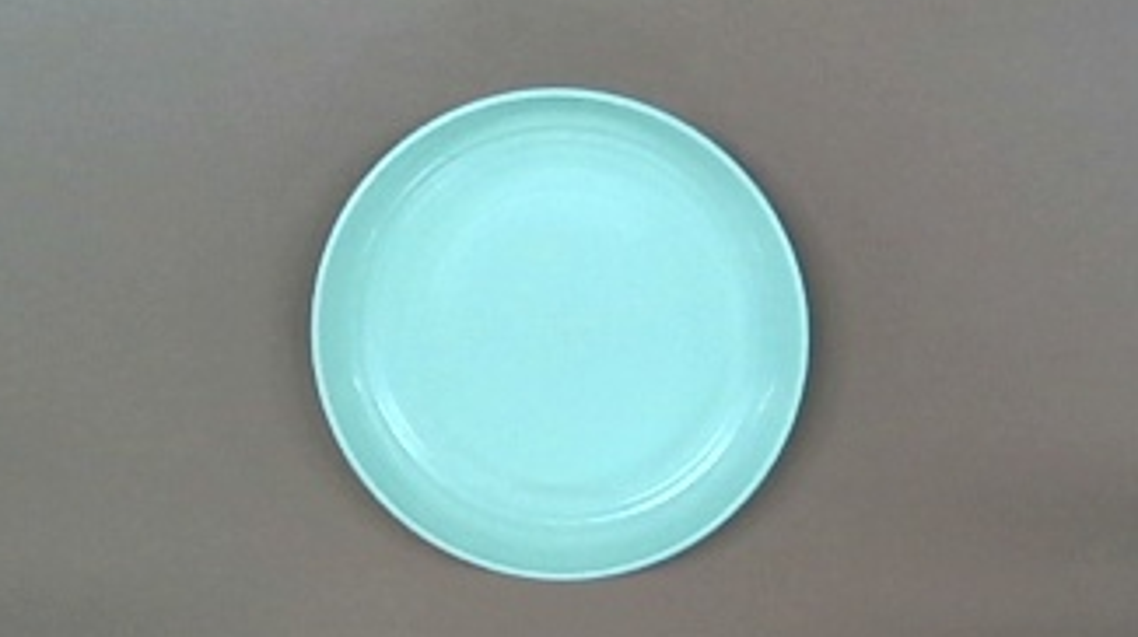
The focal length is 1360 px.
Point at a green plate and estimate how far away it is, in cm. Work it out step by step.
Location: (561, 334)
Edges: (309, 334), (810, 334)
Apparent size = 810 − 309 = 501 px
Real size ≈ 20.1 cm
Distance = focal length × real size ÷ apparent size = 1360 × 20.1 ÷ 501 = 54.6 cm
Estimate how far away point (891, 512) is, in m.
0.585
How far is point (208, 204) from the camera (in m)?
0.555
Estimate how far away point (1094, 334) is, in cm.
57.2
